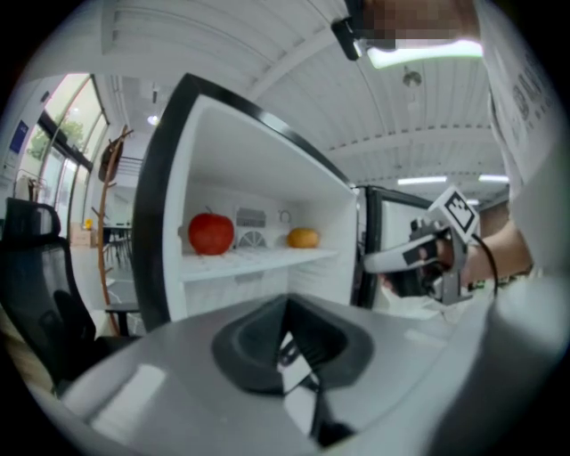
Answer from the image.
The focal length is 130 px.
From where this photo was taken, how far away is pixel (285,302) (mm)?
~98mm.
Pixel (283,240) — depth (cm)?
~42.5cm.
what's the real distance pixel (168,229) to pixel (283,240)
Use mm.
~362mm.
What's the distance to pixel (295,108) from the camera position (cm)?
~154.4cm.
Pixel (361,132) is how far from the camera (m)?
~1.833m.
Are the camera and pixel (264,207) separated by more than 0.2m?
Yes.
